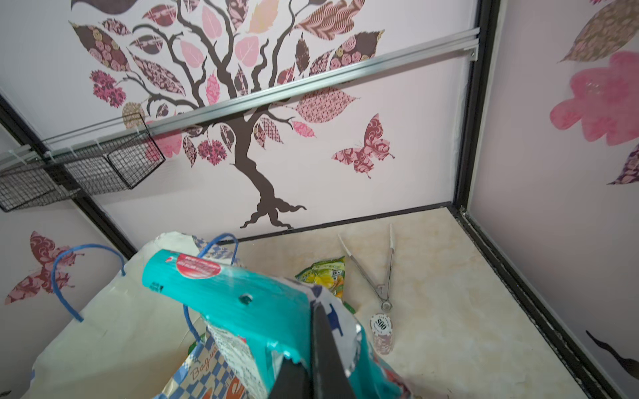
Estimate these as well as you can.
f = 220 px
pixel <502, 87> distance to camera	48.8 centimetres.
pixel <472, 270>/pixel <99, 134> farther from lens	Pixel <99, 134>.
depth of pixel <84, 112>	61.2 centimetres.
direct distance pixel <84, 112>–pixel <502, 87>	105.1 centimetres.
